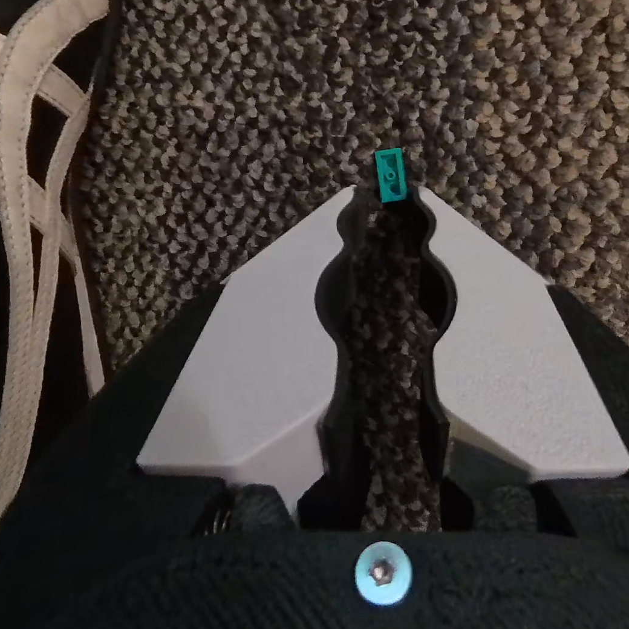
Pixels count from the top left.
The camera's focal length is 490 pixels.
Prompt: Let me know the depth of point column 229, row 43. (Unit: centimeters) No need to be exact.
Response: 16

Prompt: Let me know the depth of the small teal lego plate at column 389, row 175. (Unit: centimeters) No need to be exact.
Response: 15

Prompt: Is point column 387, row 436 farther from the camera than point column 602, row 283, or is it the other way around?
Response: point column 387, row 436

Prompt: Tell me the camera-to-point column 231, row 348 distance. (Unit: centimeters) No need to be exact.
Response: 9

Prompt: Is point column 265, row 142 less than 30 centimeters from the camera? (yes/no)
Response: yes

